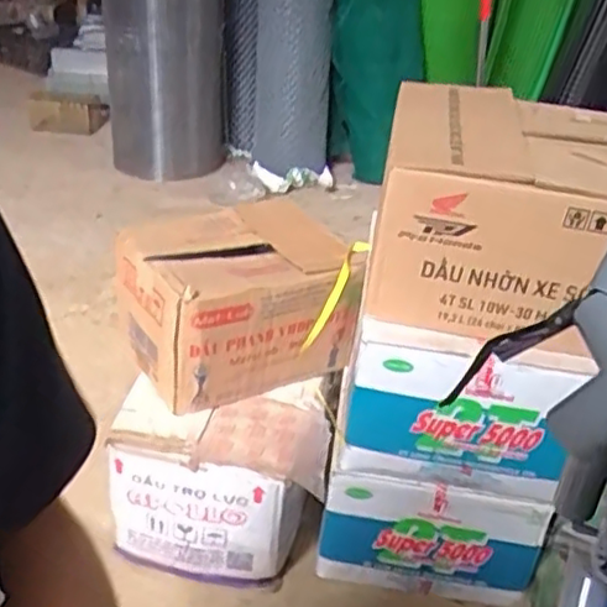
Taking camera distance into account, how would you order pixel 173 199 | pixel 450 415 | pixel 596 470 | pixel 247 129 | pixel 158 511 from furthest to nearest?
pixel 247 129 → pixel 173 199 → pixel 158 511 → pixel 450 415 → pixel 596 470

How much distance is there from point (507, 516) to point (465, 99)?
665 millimetres

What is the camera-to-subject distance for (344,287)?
127.8cm

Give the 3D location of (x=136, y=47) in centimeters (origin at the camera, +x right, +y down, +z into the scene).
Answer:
(-57.8, -88.6, 260.9)

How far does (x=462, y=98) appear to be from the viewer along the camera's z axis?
1.226 m

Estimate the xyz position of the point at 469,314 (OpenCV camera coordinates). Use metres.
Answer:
(0.236, 0.016, 1.077)

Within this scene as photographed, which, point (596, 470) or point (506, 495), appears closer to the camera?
point (596, 470)

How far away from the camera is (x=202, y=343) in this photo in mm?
1169

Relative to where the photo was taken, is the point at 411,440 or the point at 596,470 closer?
the point at 596,470

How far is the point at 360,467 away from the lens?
3.838 ft

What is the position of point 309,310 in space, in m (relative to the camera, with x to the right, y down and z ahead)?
(0.010, 0.012, 1.241)

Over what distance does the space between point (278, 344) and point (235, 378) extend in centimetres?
9.2

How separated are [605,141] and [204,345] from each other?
0.678m

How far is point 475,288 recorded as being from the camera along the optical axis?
1051mm

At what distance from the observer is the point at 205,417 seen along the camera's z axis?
1225mm

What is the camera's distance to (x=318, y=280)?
124.3 cm

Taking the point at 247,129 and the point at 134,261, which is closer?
the point at 134,261

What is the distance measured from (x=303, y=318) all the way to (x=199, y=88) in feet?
5.134

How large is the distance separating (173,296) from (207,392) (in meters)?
0.183

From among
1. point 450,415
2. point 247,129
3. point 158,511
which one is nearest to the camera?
point 450,415

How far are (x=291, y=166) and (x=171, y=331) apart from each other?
1.557 metres

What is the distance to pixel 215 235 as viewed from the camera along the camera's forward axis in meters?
1.311

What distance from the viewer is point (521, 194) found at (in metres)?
0.976
